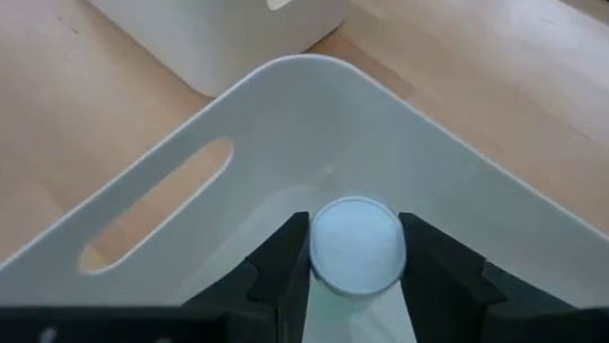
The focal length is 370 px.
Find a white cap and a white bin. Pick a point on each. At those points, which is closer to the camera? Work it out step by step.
White cap: pixel (359, 256), depth ≈ 9.8 cm
White bin: pixel (291, 110), depth ≈ 14.4 cm
Comparison: 9.8 < 14.4
Closer to the camera: white cap
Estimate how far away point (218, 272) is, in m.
0.16
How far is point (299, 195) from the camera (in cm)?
18.2
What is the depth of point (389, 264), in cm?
9.7
